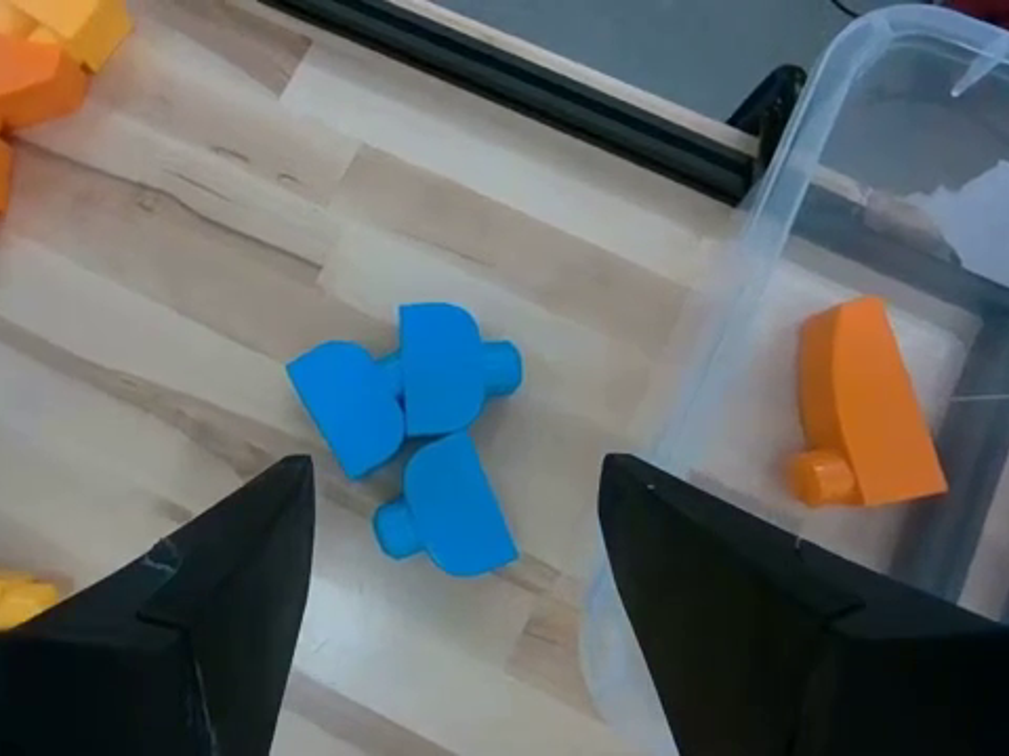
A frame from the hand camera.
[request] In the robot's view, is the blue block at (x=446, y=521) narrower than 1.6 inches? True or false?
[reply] false
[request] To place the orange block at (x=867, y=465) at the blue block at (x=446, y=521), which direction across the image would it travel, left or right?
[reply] left
